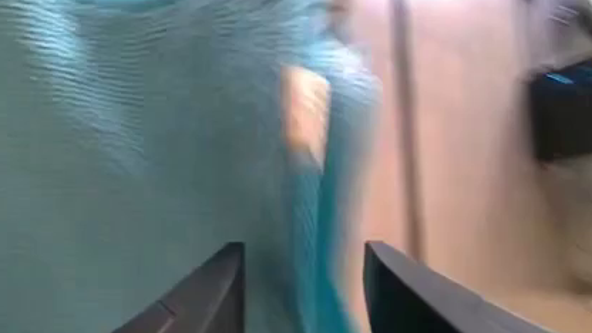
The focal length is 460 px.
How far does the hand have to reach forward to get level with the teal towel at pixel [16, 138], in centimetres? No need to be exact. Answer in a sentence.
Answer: In the gripper's forward direction, the gap from the tips to the teal towel at pixel [16, 138] measures 4 cm.
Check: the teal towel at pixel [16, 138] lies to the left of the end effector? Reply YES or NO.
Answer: YES
